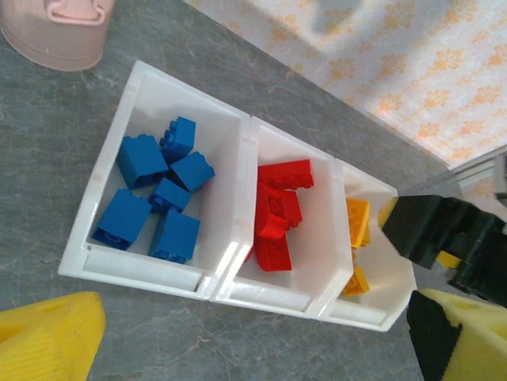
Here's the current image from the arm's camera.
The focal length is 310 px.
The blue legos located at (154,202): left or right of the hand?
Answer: Left, as far as I can tell.
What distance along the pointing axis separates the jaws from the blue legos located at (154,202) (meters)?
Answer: I'd say 0.182 m.
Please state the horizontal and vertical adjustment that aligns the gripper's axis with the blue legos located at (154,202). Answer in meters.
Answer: Move the gripper 0.091 m to the left and 0.062 m down.
